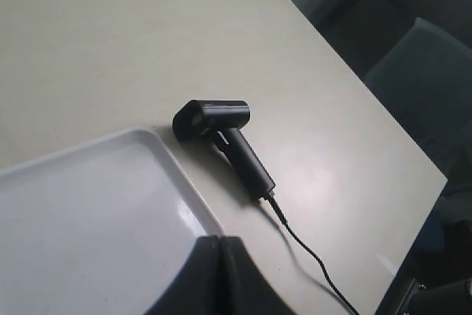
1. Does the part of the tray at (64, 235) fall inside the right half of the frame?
no
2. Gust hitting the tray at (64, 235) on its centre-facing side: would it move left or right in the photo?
left
